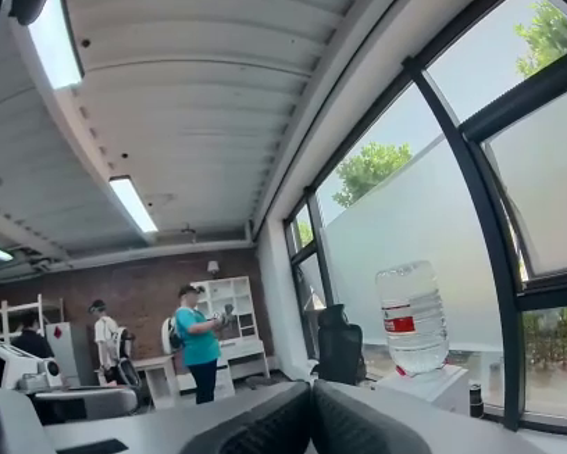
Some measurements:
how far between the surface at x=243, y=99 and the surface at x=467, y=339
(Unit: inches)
Approximately 100.7 inches.

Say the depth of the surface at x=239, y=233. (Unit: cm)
Approximately 454.2 centimetres.

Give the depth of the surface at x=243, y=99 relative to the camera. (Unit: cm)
Approximately 187.9 centimetres.

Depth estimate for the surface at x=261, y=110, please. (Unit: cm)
Approximately 203.1 centimetres.

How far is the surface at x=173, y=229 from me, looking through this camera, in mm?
Approximately 3973 millimetres.

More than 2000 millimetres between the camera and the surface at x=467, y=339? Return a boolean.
False

